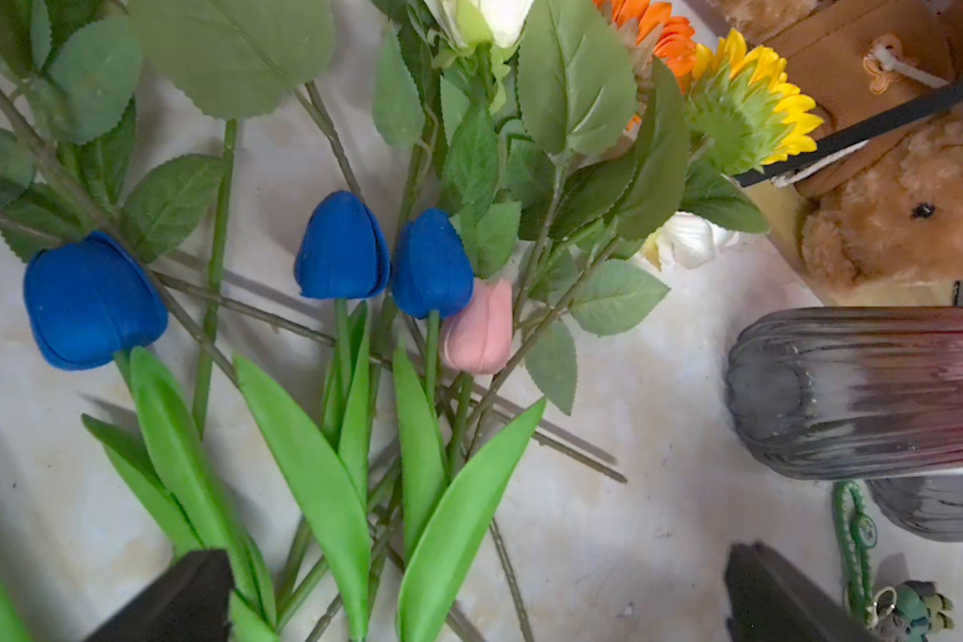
<question>If the image were flipped left-to-right, on which side of the blue tulip at (93, 299) would the pink tulip at (476, 340) be, left or right?</question>
<answer>left</answer>
<question>A card covers exactly one half of the image, right or left. Which half must it be if the yellow sunflower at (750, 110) is hidden?</question>
<answer>right</answer>
<question>Which way would a fan aimed from the yellow sunflower at the blue tulip at (93, 299) push the air, left or right as seen by the camera?</question>
<answer>left</answer>
<question>First claim: the yellow sunflower is nearer the camera than the blue tulip at (93, 299). Second claim: the blue tulip at (93, 299) is nearer the camera than the yellow sunflower. Which is false, the first claim or the second claim?</question>
<answer>the first claim</answer>
<question>A rope from the camera is just long enough to reach the yellow sunflower. Would it reach the blue tulip at (93, 299) too?</question>
<answer>yes</answer>
